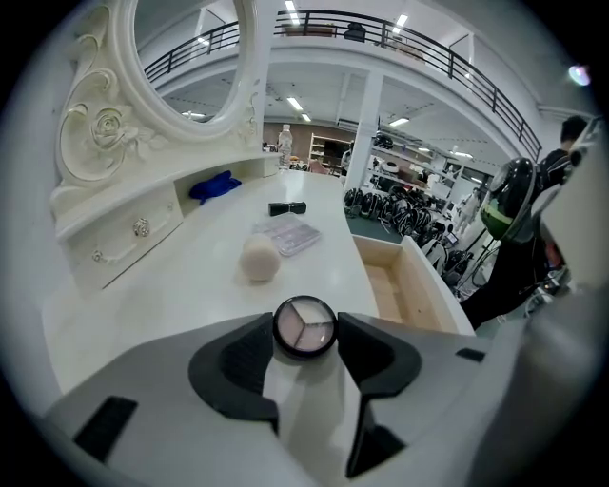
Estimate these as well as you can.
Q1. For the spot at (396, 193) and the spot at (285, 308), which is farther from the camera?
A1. spot at (396, 193)

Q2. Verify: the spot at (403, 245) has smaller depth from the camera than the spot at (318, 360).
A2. no

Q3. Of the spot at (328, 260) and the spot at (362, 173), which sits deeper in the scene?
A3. spot at (362, 173)

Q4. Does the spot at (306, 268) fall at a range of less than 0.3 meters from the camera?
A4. yes

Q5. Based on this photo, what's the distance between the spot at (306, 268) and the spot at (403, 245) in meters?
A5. 0.33

